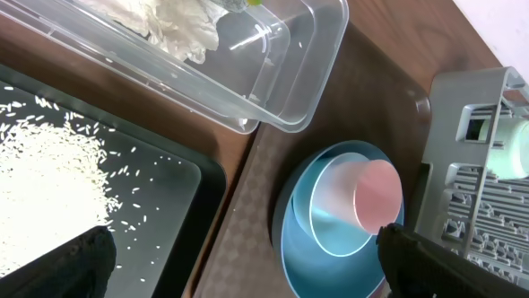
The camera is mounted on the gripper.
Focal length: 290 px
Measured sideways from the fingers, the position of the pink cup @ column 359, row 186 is 11 cm right.
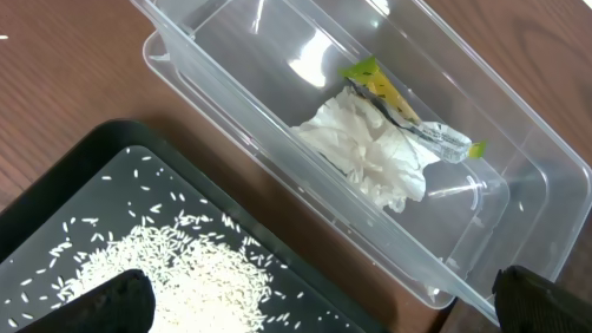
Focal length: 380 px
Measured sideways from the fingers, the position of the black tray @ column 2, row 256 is 21 cm left.
